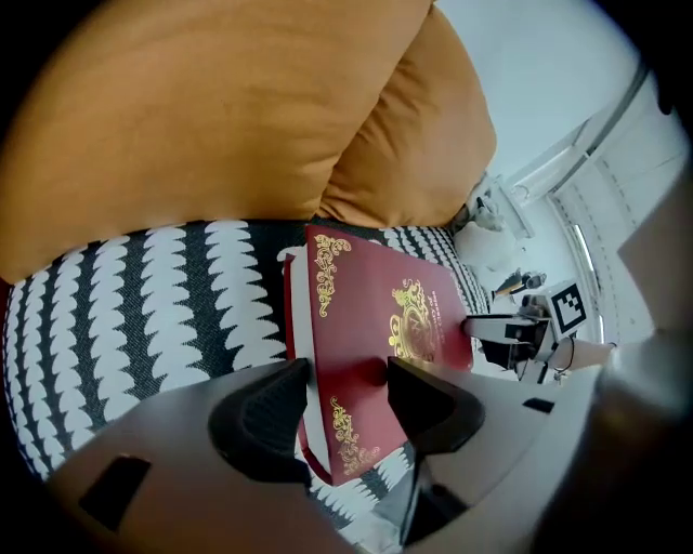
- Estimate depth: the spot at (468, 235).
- about 42.7 centimeters
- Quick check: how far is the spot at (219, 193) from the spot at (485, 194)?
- about 90.4 centimeters
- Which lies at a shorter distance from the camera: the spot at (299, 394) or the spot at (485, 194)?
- the spot at (299, 394)
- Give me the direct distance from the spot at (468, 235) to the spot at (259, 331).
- about 57.5 centimeters
